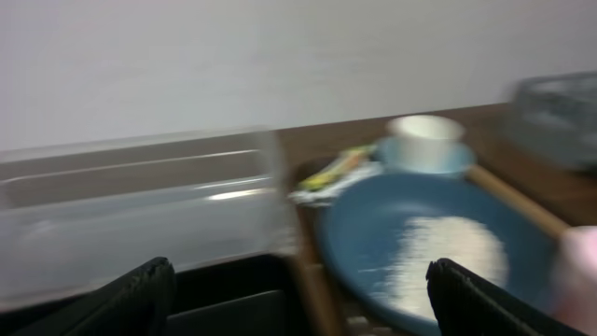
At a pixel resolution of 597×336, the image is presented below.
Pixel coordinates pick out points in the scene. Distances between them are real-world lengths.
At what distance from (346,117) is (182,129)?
13.33 inches

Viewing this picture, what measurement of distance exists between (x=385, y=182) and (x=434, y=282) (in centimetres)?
28.2

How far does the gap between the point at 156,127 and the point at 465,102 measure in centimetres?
68.0

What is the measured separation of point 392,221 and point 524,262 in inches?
5.12

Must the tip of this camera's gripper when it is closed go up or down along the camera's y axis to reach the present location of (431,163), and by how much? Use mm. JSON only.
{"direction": "up", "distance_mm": 40}

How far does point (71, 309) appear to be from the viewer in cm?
6.6

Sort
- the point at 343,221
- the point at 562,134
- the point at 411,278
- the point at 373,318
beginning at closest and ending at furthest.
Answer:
1. the point at 373,318
2. the point at 411,278
3. the point at 343,221
4. the point at 562,134

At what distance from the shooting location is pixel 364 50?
1.959 feet

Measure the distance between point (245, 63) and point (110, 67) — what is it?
229mm

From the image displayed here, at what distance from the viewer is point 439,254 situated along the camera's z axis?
0.311 meters

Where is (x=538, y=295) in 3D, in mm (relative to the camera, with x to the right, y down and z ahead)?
(192, 102, 242)

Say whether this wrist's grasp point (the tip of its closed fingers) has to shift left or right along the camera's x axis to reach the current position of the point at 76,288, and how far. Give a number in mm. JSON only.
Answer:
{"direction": "left", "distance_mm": 218}

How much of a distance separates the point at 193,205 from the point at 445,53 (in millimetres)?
587

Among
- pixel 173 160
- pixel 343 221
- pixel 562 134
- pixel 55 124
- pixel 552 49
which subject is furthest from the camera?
pixel 552 49

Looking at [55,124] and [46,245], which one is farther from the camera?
[55,124]

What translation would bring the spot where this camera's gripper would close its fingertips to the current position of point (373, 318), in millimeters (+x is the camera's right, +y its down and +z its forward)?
(64, 95, 164)

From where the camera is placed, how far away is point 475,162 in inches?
19.32

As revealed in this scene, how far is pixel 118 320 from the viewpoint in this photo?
0.243ft

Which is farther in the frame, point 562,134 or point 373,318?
point 562,134

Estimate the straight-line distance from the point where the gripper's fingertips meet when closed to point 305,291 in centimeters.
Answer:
20.7

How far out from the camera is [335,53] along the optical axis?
1.928ft

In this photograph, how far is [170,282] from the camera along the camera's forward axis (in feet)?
0.327

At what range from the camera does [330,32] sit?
1.860ft

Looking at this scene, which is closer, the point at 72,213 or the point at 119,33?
the point at 72,213

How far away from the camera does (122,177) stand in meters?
0.379

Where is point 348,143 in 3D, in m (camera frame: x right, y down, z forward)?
(0.090, -0.048, 0.571)

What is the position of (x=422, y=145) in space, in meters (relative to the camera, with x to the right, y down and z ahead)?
(0.149, -0.029, 0.370)
